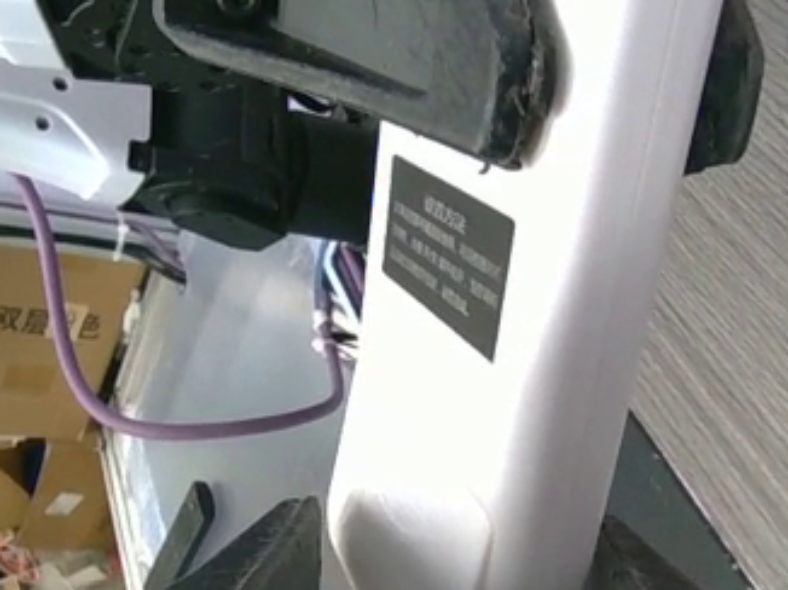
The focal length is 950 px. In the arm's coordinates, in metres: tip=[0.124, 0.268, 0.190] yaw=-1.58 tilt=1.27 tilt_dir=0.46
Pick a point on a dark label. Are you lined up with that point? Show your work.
Dark label: pixel (448, 243)
Where the gripper would land if it went straight down: (447, 520)
Gap right in the picture ≈ 0.031 m
Gap up in the picture ≈ 0.033 m
Picture right, in the arm's axes = (cos(yaw), sin(yaw)) = (cos(-1.58), sin(-1.58)) = (-0.009, -1.000)
Picture up, in the arm's axes = (-sin(yaw), cos(yaw)) = (1.000, -0.009)
Move = gap right * picture right + gap up * picture up = 0.031 * (-0.009, -1.000) + 0.033 * (1.000, -0.009) = (0.033, -0.031) m
New position = tip + move = (0.124, 0.268) + (0.033, -0.031) = (0.157, 0.237) m
Distance to move = sqrt(0.033^2 + (-0.031)^2) = 0.045 m
Lined up (within 0.02 m)? 0.045 >= 0.02, so no
